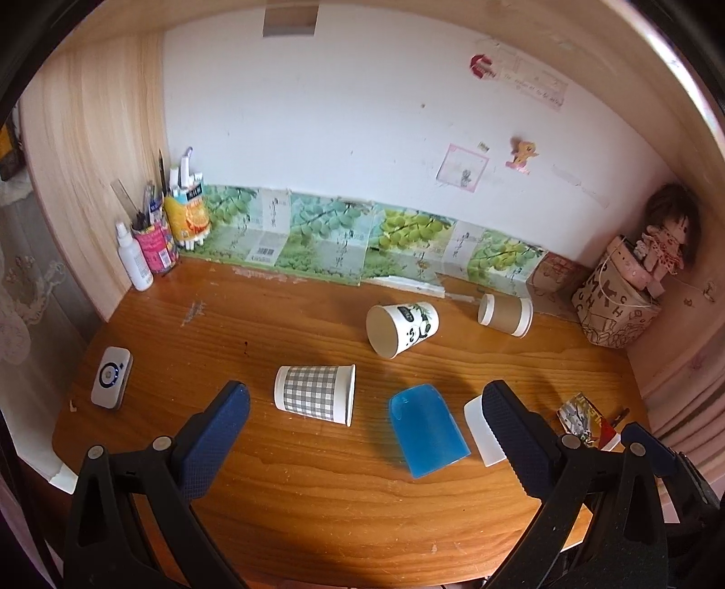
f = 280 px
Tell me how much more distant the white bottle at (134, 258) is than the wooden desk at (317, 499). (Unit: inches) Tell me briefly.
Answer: I'd say 3.7 inches.
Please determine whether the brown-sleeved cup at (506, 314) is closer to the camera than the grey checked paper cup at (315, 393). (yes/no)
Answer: no
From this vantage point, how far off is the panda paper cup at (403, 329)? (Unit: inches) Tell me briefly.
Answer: 13.8 inches from the camera.
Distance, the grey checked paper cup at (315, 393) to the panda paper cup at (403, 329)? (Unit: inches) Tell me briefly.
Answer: Close to 5.5 inches.
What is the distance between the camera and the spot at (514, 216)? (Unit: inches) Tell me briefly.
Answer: 17.7 inches from the camera.
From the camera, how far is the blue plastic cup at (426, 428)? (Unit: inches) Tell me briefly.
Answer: It's roughly 10.8 inches from the lens.
